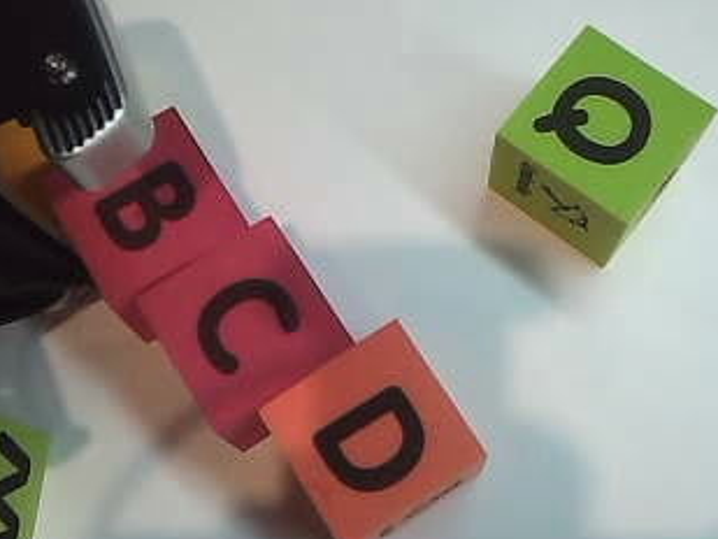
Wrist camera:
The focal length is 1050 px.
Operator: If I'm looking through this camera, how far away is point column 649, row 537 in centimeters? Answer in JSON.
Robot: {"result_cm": 35.1}
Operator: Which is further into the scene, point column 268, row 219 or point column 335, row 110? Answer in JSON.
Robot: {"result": "point column 335, row 110"}
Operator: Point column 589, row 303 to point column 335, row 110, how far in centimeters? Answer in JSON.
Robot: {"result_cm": 11.9}
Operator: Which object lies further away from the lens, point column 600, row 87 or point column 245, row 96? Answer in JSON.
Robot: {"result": "point column 245, row 96"}
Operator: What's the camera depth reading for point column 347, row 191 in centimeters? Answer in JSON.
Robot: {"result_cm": 39.1}
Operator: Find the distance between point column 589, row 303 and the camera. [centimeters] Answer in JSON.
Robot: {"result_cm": 37.4}
